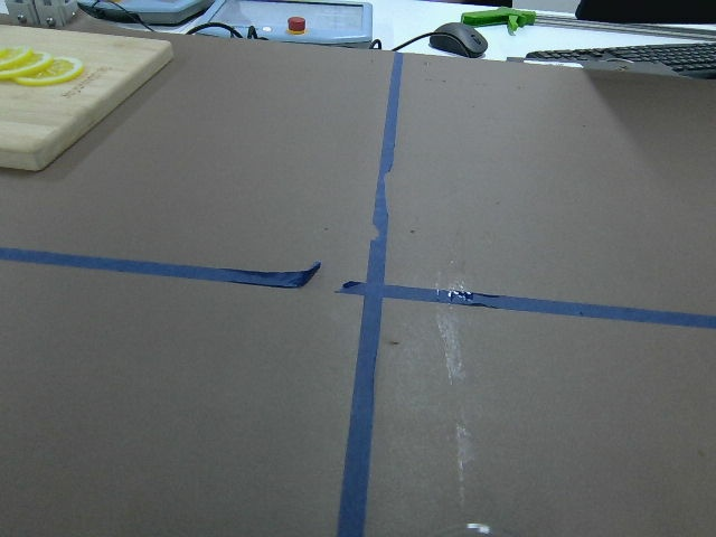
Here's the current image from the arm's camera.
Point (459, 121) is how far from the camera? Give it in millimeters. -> 461 mm.
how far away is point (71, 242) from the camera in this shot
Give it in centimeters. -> 30.4 cm.
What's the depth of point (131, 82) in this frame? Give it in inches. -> 17.9 in.
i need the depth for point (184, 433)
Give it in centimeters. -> 21.4 cm.
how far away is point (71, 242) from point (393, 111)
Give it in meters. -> 0.290 m.
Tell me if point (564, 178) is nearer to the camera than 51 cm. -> Yep.
